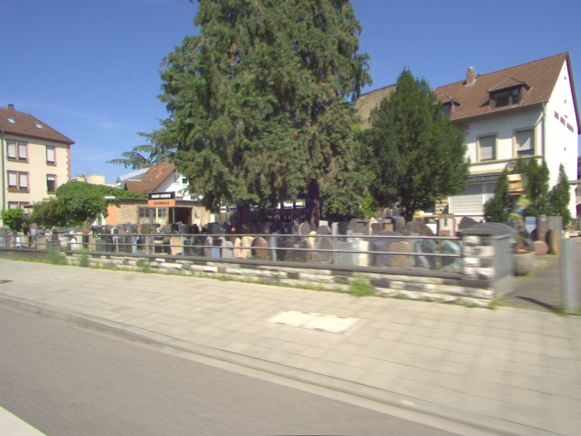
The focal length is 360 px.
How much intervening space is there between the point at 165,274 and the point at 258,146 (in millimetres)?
5397

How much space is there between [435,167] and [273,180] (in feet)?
26.9

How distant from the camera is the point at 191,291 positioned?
7.41 metres

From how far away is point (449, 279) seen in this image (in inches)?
219

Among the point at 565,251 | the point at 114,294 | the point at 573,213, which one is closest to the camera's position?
the point at 114,294

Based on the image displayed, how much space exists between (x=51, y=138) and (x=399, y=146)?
44.6m

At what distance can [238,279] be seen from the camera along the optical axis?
26.5ft

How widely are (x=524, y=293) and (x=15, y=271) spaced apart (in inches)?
530

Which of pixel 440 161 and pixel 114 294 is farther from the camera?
pixel 440 161

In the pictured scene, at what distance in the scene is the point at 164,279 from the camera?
867 cm

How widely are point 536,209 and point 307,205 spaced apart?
1016cm

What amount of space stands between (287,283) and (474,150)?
2254cm

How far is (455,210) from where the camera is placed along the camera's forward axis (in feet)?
73.2

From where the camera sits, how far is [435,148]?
1644 centimetres

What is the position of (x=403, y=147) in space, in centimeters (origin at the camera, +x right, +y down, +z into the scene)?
(529, -317, 1642)

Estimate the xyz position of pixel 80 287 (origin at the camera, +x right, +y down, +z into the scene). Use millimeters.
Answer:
(-4754, 1507, 8299)

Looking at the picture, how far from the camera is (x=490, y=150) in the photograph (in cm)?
2379

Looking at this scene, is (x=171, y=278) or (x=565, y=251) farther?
(x=565, y=251)

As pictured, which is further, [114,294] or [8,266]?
[8,266]

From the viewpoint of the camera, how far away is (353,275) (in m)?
6.48

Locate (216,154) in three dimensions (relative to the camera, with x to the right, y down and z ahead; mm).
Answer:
(-2493, -2070, 12309)

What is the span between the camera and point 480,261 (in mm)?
7820

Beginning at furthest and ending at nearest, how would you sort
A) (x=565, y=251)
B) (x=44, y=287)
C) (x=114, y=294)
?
(x=565, y=251) → (x=44, y=287) → (x=114, y=294)
